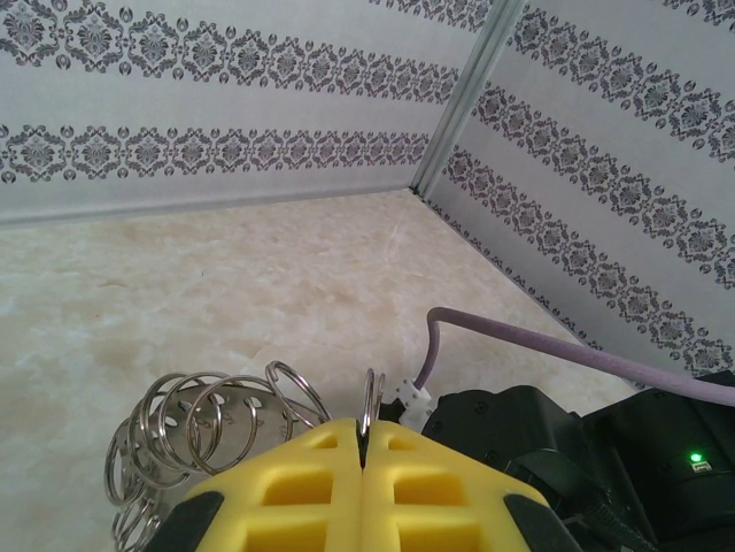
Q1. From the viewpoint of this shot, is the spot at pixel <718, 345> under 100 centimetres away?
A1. Yep

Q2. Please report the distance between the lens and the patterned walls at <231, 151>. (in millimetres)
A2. Maybe 658 millimetres.

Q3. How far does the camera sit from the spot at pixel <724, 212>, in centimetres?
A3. Somewhere near 62.7 centimetres.

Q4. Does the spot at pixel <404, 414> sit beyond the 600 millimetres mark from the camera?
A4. Nope

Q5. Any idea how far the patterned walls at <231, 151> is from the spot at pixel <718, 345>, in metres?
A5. It comes to 0.773 metres.

